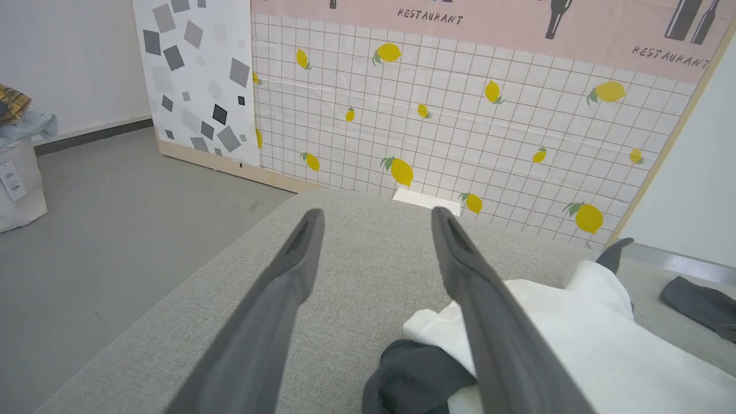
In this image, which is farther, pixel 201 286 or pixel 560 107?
pixel 560 107

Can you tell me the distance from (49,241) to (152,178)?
0.428 m

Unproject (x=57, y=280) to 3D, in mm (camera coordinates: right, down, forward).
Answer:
(-786, 214, 680)

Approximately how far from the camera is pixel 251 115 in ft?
3.444

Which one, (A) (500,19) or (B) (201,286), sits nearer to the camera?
(B) (201,286)

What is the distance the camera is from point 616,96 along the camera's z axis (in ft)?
2.293

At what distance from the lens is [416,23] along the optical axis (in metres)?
0.773

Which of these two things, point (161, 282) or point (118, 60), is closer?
point (161, 282)

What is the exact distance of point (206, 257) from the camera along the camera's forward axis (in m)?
0.807

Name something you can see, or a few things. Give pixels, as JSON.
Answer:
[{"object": "white bag", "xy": [20, 184]}]

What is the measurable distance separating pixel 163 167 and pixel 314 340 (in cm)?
135.1

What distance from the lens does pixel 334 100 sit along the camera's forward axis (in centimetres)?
93.7

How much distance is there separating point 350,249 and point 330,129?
71.0cm

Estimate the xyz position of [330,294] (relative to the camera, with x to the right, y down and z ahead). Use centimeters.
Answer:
(-3.5, 9.8, 28.3)

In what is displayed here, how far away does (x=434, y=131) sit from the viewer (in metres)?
0.881

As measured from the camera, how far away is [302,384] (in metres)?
0.203

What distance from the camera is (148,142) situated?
4.812 feet

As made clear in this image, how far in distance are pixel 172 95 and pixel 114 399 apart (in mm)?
1243
